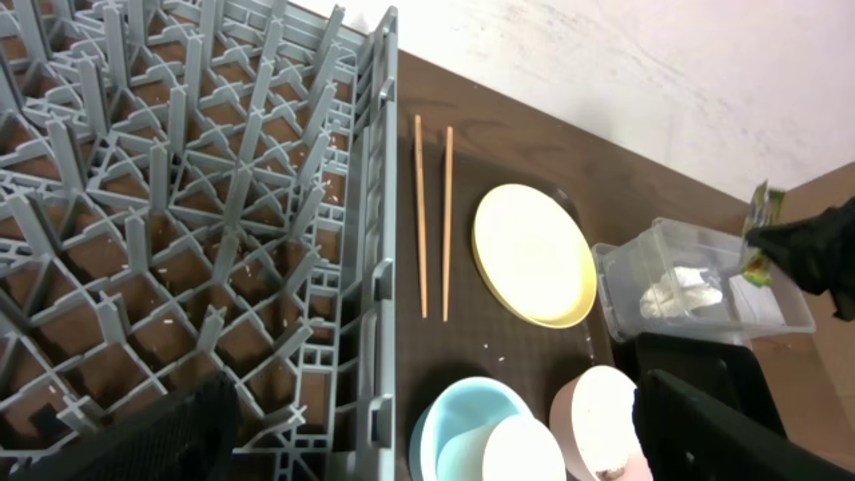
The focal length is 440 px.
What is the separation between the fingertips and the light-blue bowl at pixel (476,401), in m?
~0.304 meters.
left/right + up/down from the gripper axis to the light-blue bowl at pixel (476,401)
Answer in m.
Right: 0.040 meters, then down: 0.220 meters.
